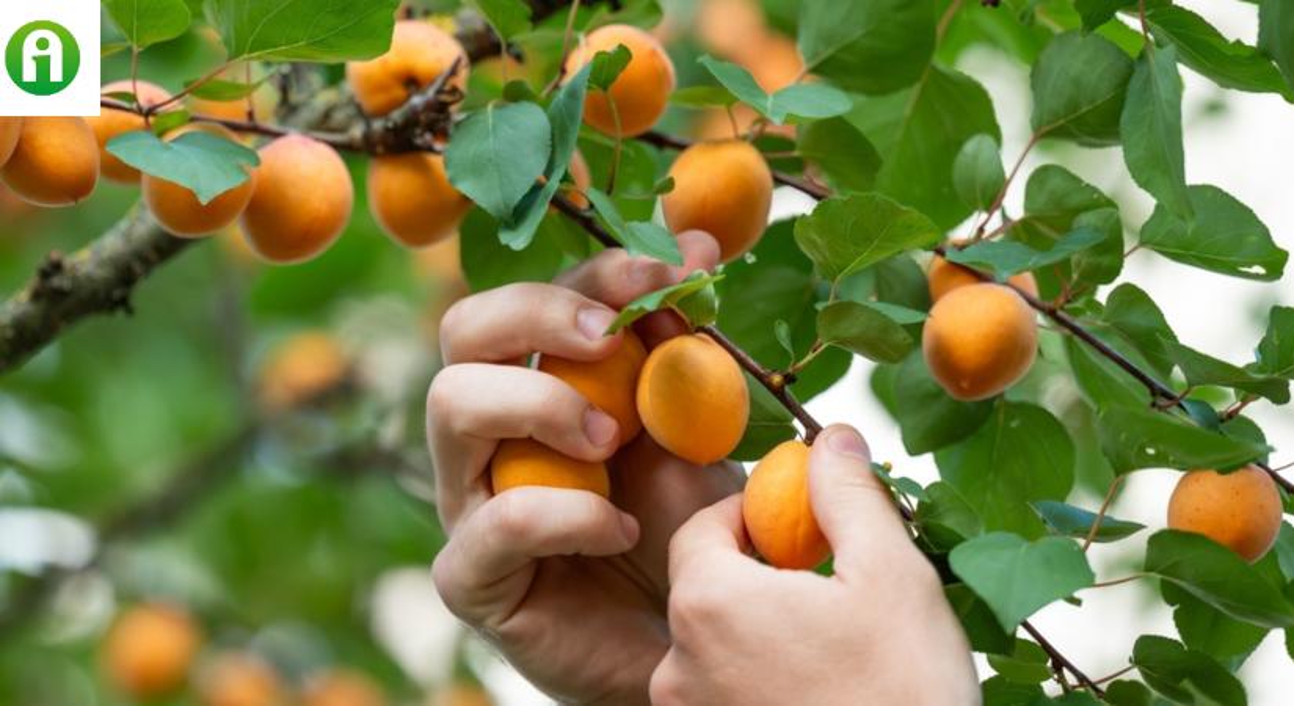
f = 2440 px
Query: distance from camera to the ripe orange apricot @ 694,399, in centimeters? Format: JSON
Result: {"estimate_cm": 83.0}
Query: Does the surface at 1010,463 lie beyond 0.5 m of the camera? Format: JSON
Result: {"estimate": true}
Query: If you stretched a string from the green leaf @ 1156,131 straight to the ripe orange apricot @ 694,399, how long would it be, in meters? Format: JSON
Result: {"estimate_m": 0.188}
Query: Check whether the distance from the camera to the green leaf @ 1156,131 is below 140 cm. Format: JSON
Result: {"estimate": true}
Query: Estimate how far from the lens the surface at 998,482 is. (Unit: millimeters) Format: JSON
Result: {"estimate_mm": 997}
